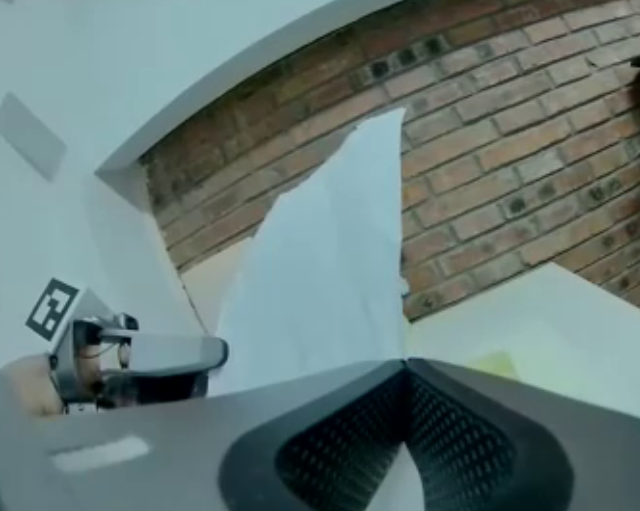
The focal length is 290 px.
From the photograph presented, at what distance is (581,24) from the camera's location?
0.371 meters

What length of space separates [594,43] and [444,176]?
1.708ft

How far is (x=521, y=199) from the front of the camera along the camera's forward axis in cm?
51.2

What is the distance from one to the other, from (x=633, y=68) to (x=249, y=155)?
3.252 feet

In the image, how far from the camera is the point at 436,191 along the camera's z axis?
1.888 feet

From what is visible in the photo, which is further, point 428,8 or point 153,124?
point 153,124

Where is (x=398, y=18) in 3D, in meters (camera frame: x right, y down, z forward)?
(0.149, -0.548, 0.529)

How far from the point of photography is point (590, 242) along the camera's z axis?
1.534 ft

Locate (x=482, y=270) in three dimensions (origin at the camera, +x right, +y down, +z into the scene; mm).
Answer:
(349, 41, 569)

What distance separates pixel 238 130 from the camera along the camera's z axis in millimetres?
712

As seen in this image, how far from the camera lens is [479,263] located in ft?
1.867

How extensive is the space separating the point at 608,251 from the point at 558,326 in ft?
1.172

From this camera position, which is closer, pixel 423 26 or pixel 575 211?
pixel 575 211

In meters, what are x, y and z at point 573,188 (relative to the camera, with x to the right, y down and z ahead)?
(0.541, -0.138, 0.463)

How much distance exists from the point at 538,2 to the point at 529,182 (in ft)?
1.511

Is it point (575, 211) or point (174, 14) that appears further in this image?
point (174, 14)

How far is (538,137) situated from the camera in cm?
47.3

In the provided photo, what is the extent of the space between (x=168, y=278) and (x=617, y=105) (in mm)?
1244

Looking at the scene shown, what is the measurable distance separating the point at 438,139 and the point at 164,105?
0.613m

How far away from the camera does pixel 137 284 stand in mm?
747

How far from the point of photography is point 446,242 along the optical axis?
1.924 feet
